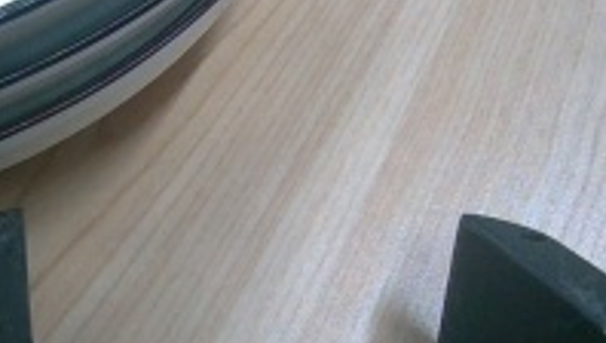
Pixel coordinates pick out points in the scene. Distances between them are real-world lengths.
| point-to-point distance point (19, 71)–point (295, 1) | 8.0 cm |
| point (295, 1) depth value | 14.7 cm |
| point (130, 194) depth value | 11.5 cm |
